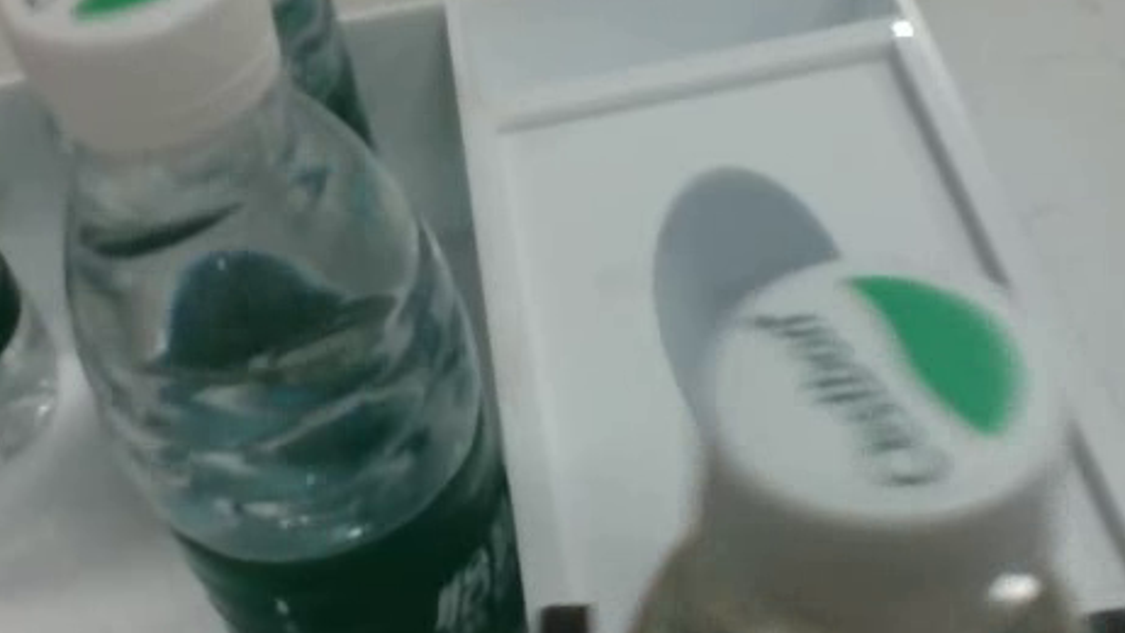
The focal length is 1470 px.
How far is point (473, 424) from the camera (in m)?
0.246
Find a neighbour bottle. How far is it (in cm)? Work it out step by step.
Location: (271, 327)
Opposite edges: (87, 375), (434, 245)
Apparent span = √((434 − 87)² + (375 − 245)²) = 371 px
Real span ≈ 5.5 cm
Depth = focal length × real span ÷ apparent span = 1470 × 5.5 ÷ 371 = 21.8 cm
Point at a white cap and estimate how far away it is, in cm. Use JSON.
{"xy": [137, 6], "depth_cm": 17.8}
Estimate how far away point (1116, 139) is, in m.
0.413
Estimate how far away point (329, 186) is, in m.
0.207
